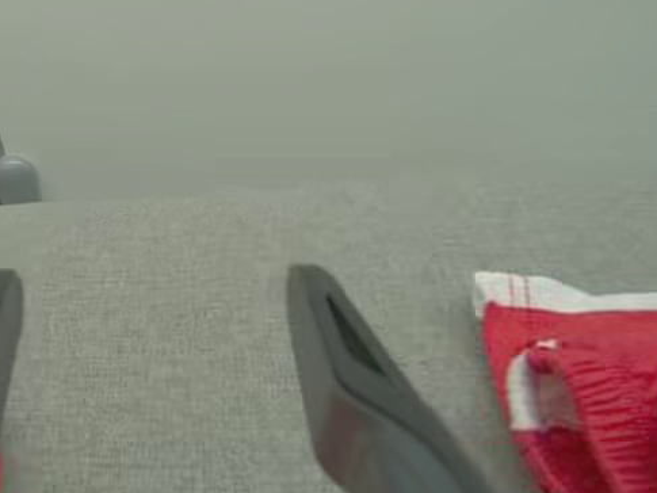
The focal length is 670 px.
How much distance separates the camera from the point at x=611, y=152, in mm? Digits only.
667
How much distance separates the camera from the point at x=44, y=383, in mm? Digits only.
206
From the camera, how far is the point at x=477, y=216, in mm? Digits only.
316
How far from the camera would you say the point at x=454, y=90 is, in mm? Digits only.
605
How far apart are the point at x=83, y=430 and the point at x=458, y=117 in real space, point to point, in mm? Digits only.
491
In three-dimensional space, how far apart are the point at x=570, y=312 and the point at x=477, y=216, in mm? Digits only.
81
The point at x=83, y=430: less than 400 mm from camera?
yes
